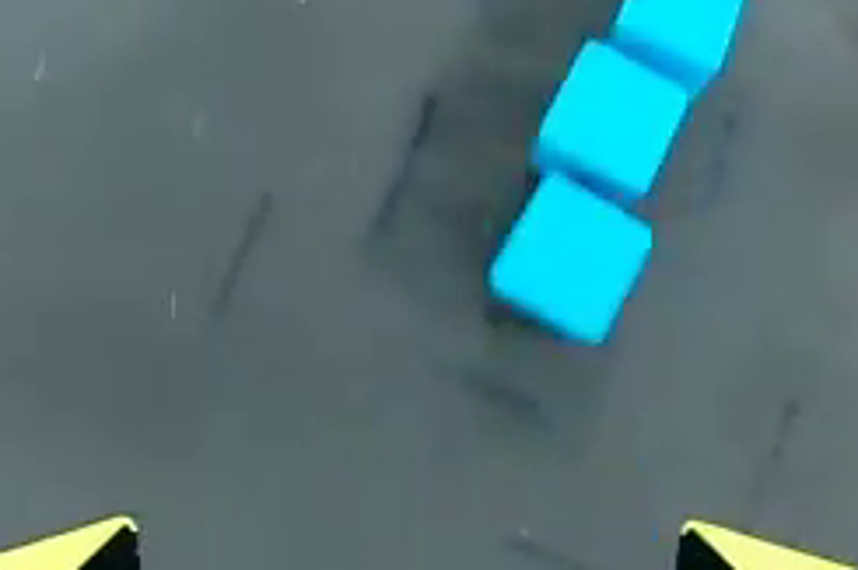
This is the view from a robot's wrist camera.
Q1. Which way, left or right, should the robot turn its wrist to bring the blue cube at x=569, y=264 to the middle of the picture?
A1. right

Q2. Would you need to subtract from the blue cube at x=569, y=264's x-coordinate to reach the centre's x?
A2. yes

